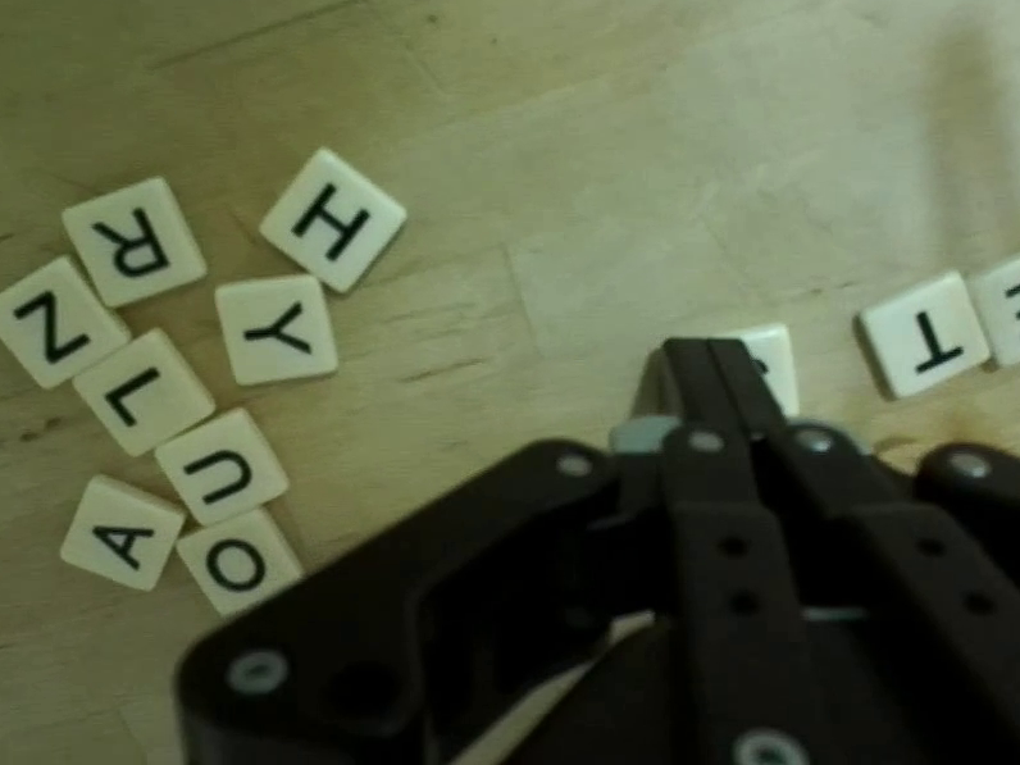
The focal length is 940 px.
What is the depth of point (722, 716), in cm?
7.2
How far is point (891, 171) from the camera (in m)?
0.17
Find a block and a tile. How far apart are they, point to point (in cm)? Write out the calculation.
Block: pixel (58, 331), depth ≈ 16.6 cm
Tile: pixel (127, 523), depth ≈ 17.8 cm
Offset in the image plane ≈ 3.7 cm
Depth offset = 17.8 − 16.6 = 1.2 cm
Straight-line distance = √(offset in the image plane² + depth offset²) = √(3.7² + 1.2²) = 3.9 cm
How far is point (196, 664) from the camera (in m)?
0.09
